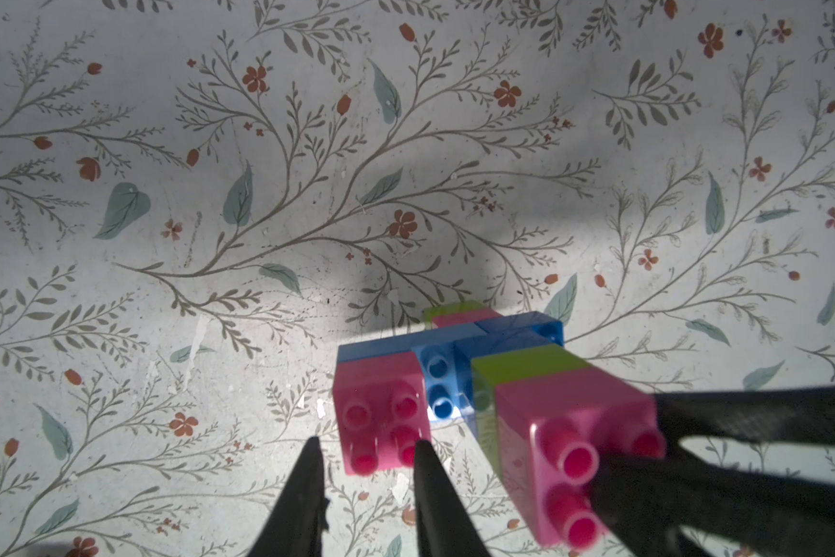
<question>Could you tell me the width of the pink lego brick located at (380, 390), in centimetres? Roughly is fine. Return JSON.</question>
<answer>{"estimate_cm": 3}</answer>
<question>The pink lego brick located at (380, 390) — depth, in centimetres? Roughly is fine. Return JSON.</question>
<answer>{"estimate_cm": 11}</answer>
